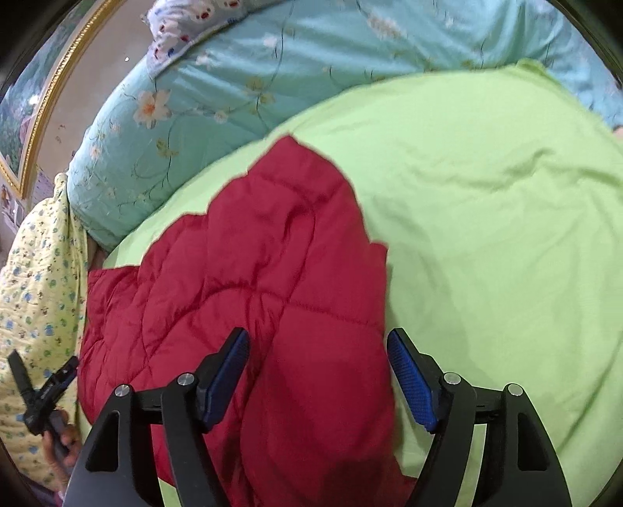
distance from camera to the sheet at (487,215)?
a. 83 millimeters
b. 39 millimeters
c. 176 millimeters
c. 176 millimeters
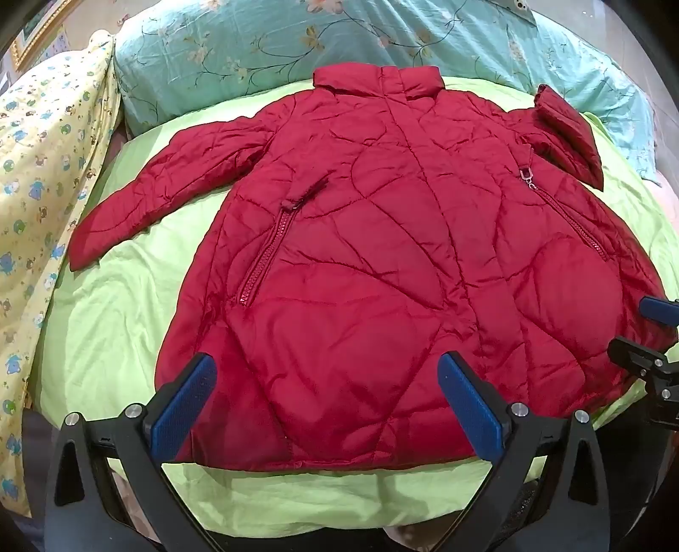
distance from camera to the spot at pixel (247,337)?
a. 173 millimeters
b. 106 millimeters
a. 173 millimeters
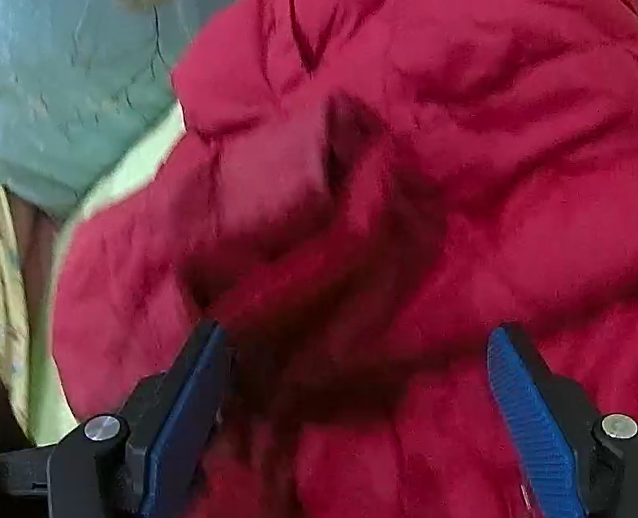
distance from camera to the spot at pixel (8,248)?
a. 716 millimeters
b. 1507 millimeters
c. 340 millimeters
a. 716 millimeters
